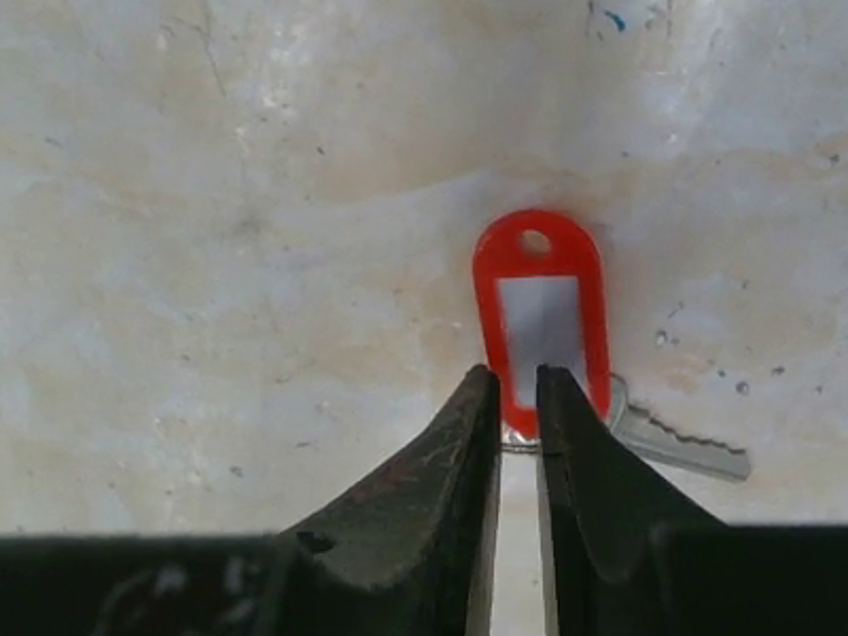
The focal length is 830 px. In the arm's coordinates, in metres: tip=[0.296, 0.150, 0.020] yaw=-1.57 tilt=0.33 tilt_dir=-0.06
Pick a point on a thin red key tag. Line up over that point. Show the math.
Thin red key tag: at (535, 261)
Spot straight below the gripper: (521, 360)
Offset right in the picture ≈ 0.002 m
Offset up in the picture ≈ 0.021 m
Picture right, in the arm's axes = (cos(yaw), sin(yaw)) = (cos(-1.57), sin(-1.57)) = (0.001, -1.000)
Picture up, in the arm's axes = (-sin(yaw), cos(yaw)) = (1.000, 0.001)
Move = offset right × picture right + offset up × picture up = 0.002 × (0.001, -1.000) + 0.021 × (1.000, 0.001) = (0.021, -0.002) m
Goal = tip + move = (0.296, 0.150) + (0.021, -0.002) = (0.317, 0.148) m
Distance to move = √(0.021² + (-0.002)²) = 0.021 m
Lined up before moving (within 0.02 m)? 0.021 ≥ 0.02, so no
